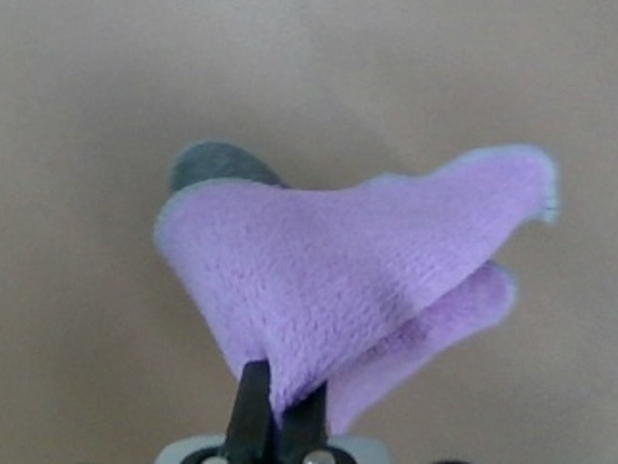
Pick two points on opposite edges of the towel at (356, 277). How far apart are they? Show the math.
Real span: about 5.6 cm
Opposite edges: (356, 187), (356, 420)
Span in the image = 420 - 187 = 233 px
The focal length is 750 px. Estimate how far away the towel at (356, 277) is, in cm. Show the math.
Depth = focal length * real span / span in the image = 750 * 5.6 / 233 = 18.0 cm
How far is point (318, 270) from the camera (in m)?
0.163
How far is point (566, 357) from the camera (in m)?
0.424
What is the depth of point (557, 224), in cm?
44.1
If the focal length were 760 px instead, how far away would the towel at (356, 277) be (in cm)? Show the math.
Depth = focal length * real span / span in the image = 760 * 5.6 / 233 = 18.3 cm
